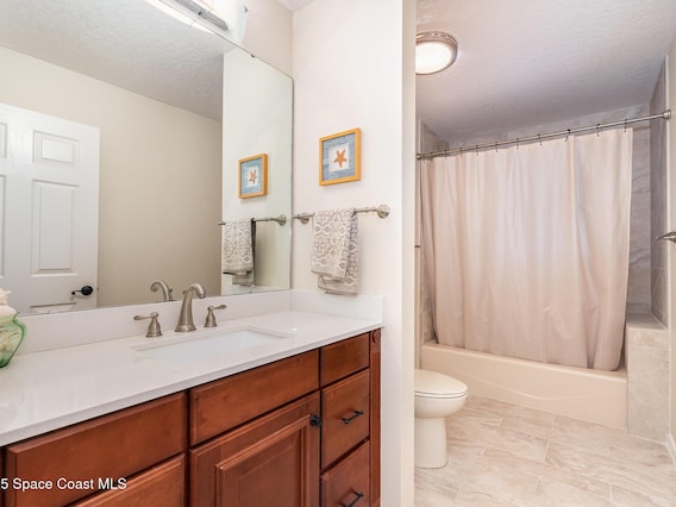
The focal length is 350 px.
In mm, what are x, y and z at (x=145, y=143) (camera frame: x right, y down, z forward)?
(-710, -407, 1303)

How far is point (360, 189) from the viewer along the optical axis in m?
1.53

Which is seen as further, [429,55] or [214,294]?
[429,55]

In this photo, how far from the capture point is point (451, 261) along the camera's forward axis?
2867mm

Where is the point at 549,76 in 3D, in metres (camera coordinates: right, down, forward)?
(1.40, -1.17, 2.28)

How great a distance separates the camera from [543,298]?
254 cm

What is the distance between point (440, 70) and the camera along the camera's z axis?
2174 millimetres

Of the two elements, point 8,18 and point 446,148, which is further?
point 446,148

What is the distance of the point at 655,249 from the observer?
2.49 meters

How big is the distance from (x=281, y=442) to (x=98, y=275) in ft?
2.66

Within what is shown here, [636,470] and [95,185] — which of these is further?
[636,470]

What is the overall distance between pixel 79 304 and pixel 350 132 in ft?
3.91

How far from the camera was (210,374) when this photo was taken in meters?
0.81

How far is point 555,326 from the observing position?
2500mm

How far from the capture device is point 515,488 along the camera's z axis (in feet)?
5.39

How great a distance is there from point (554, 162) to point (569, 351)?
136 centimetres

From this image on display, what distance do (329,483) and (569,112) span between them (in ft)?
10.4

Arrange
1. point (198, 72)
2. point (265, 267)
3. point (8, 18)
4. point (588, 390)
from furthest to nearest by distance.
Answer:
point (588, 390), point (265, 267), point (198, 72), point (8, 18)

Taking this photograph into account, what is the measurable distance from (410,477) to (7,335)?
4.86ft

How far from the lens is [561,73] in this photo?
223cm

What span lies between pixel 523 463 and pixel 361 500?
107 cm

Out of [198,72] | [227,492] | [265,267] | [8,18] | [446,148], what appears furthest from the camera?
[446,148]

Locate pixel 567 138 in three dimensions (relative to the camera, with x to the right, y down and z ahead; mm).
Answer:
(1595, -799, 2386)
